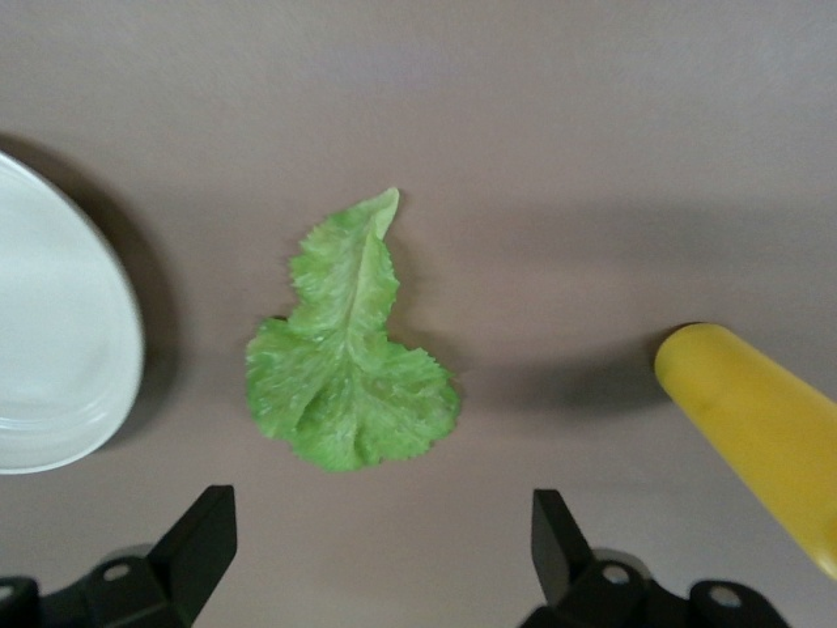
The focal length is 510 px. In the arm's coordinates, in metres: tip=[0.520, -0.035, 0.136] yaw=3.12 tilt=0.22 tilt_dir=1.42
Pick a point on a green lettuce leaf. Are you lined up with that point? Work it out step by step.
Green lettuce leaf: pixel (348, 368)
Spot straight below the gripper: (404, 360)
Gap right in the picture ≈ -0.032 m
Gap up in the picture ≈ -0.010 m
Picture right, in the arm's axes = (cos(yaw), sin(yaw)) = (cos(3.12), sin(3.12)) = (-1.000, 0.022)
Picture up, in the arm's axes = (-sin(yaw), cos(yaw)) = (-0.022, -1.000)
Move = gap right * picture right + gap up * picture up = -0.032 * (-1.000, 0.022) + (-0.010) * (-0.022, -1.000) = (0.032, 0.009) m
Target = tip + move = (0.520, -0.035) + (0.032, 0.009) = (0.552, -0.026) m
Length of the move = sqrt(0.032^2 + 0.009^2) = 0.033 m
Lined up (within 0.02 m)? 0.033 >= 0.02, so no
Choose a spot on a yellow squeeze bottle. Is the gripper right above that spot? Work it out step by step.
Yellow squeeze bottle: pixel (765, 432)
Spot straight below the gripper: (404, 360)
Gap right in the picture ≈ 0.147 m
Gap up in the picture ≈ -0.001 m
Picture right, in the arm's axes = (cos(yaw), sin(yaw)) = (cos(3.12), sin(3.12)) = (-1.000, 0.022)
Picture up, in the arm's axes = (-sin(yaw), cos(yaw)) = (-0.022, -1.000)
Move = gap right * picture right + gap up * picture up = 0.147 * (-1.000, 0.022) + (-0.001) * (-0.022, -1.000) = (-0.147, 0.004) m
Target = tip + move = (0.520, -0.035) + (-0.147, 0.004) = (0.373, -0.031) m
Length of the move = sqrt((-0.147)^2 + 0.004^2) = 0.147 m
Lined up (within 0.02 m)? 0.147 >= 0.02, so no
